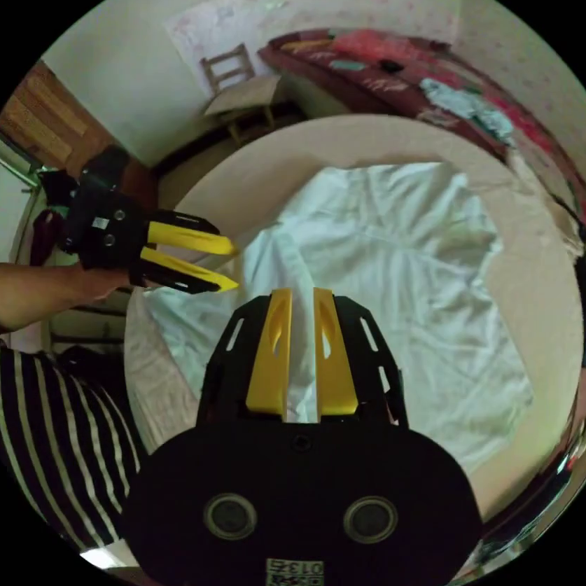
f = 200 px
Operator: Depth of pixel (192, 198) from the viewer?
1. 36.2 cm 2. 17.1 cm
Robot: 1. 36.2 cm
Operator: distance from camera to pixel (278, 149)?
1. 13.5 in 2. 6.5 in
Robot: 1. 13.5 in
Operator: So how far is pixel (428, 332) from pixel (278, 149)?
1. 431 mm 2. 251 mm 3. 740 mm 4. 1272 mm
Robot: 1. 431 mm
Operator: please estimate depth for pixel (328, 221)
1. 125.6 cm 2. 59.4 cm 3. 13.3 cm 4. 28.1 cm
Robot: 4. 28.1 cm
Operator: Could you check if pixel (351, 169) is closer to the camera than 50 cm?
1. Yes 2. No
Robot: 1. Yes
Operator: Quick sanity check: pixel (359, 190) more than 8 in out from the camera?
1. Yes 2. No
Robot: 1. Yes
